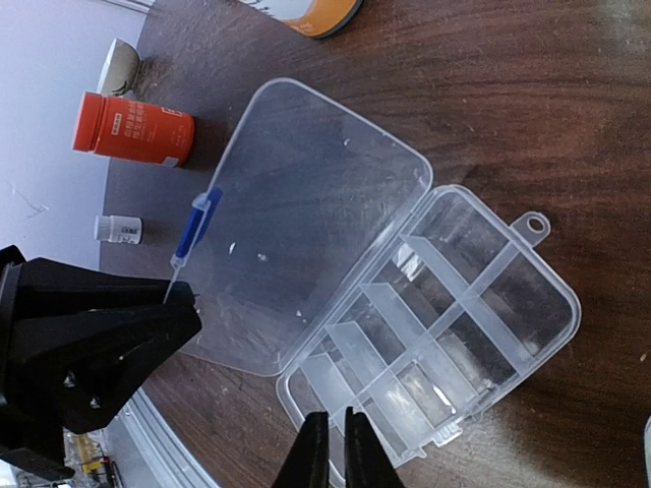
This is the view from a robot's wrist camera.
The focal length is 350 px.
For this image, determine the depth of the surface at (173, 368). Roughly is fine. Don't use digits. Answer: thirty centimetres
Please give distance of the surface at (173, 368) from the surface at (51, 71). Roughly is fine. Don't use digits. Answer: seventy centimetres
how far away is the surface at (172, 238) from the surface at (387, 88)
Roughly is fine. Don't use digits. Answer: twenty-four centimetres
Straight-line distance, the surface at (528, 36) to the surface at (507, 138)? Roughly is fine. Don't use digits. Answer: four centimetres
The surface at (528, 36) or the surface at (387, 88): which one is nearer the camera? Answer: the surface at (528, 36)
